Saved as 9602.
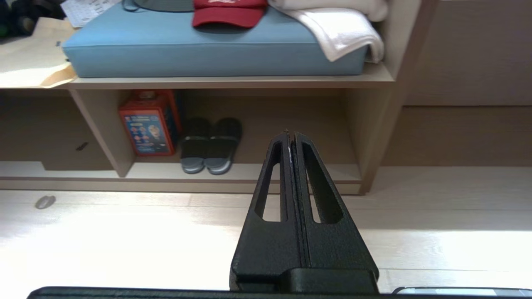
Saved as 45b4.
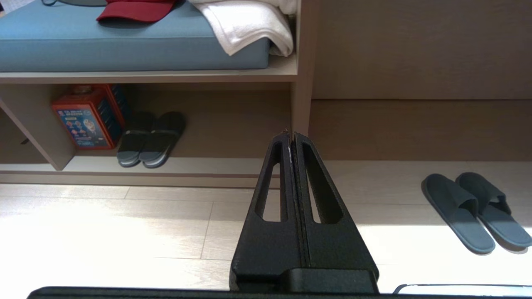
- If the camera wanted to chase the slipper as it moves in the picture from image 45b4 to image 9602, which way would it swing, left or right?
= left
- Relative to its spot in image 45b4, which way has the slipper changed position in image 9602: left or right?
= left
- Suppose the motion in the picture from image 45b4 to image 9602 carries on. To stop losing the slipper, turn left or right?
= left
